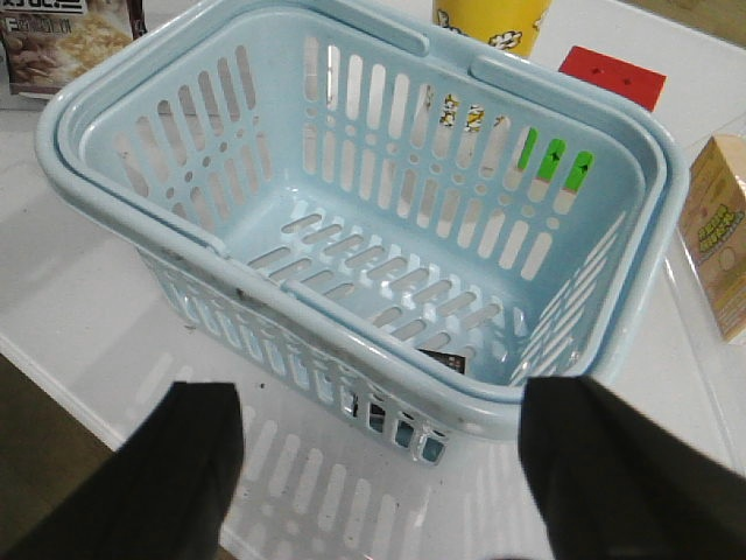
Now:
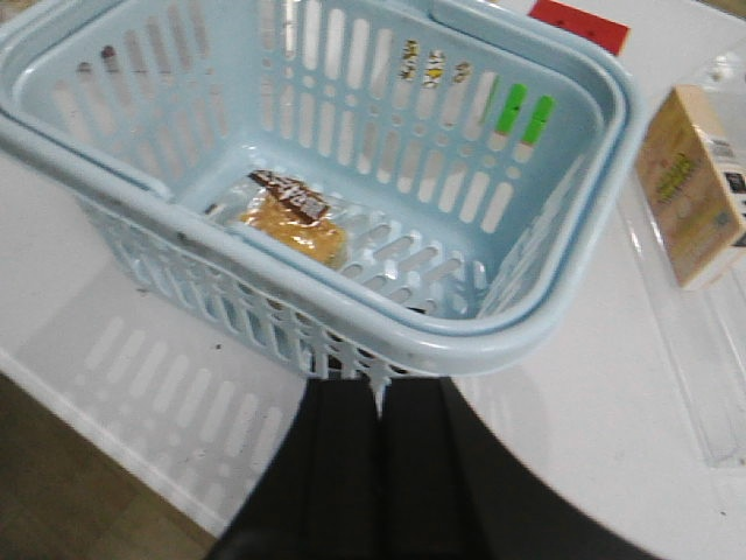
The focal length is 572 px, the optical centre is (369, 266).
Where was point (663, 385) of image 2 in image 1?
[705, 438]
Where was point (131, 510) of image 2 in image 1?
hidden
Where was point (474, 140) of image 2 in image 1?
[514, 190]
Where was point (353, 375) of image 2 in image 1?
[396, 424]
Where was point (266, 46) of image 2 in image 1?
[312, 97]
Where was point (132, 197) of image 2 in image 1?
[193, 255]
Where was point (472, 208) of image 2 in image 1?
[511, 255]
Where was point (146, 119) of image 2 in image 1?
[198, 167]
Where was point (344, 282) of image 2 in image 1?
[393, 342]
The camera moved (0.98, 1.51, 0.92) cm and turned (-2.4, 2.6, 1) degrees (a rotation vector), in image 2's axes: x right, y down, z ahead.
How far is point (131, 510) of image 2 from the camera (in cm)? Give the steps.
In image 1: hidden, so can't triangulate
Estimated depth ≈ 106.1 cm
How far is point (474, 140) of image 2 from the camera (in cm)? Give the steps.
In image 1: (514, 190)
Lens distortion: small
Without the rotation = (514, 190) rotated by (2.4, -2.6, -1) degrees = (486, 164)
Disparity in y = 164 - 140 = 24 px
Pixels from centre = 164 - 266 = -102 px
Depth = (focal length × move down - pixels from centre × move ahead) / disparity = (572 × 1.51 - (-102) × 0.92) / 24 = (863.72 - (-93.84)) / 24 = 957.56 / 24 = 39.9 cm
